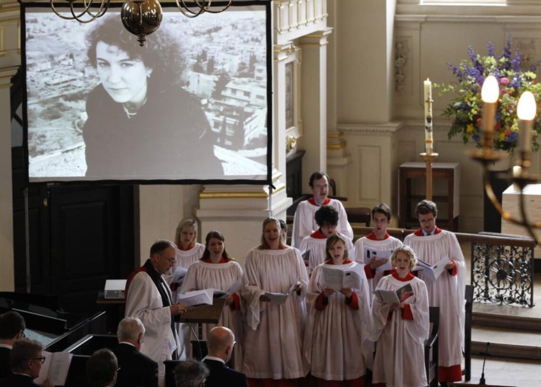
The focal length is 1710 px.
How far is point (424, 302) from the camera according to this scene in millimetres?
12961

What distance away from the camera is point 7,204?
16.0 metres

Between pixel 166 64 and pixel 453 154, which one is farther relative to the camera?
pixel 453 154

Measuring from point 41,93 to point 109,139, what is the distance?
32.7 inches

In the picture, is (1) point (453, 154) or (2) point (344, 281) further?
(1) point (453, 154)

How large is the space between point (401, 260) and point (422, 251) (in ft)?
6.08

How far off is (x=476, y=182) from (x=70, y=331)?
12079 mm

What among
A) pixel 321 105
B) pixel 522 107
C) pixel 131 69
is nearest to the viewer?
pixel 522 107

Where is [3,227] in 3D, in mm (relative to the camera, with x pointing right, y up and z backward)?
(-2493, -315, -15944)

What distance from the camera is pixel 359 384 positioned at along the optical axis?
13595 millimetres

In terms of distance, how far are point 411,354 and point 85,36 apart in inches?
192

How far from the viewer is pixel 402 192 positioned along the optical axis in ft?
75.1

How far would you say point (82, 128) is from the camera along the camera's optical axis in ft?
53.3

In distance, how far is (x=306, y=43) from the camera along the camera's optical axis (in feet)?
71.3

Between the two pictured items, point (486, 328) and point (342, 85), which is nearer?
point (486, 328)

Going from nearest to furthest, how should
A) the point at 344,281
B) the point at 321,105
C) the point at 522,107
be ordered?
the point at 522,107 < the point at 344,281 < the point at 321,105

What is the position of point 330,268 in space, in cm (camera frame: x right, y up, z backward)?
(45, -58, -1302)

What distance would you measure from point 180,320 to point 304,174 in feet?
33.3

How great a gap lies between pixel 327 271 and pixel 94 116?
4072 mm

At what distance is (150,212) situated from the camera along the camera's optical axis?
17809mm

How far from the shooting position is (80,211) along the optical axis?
18.0 metres

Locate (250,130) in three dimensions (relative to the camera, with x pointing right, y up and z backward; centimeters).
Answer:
(-20, 61, -1649)

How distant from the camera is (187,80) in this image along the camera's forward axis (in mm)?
16359
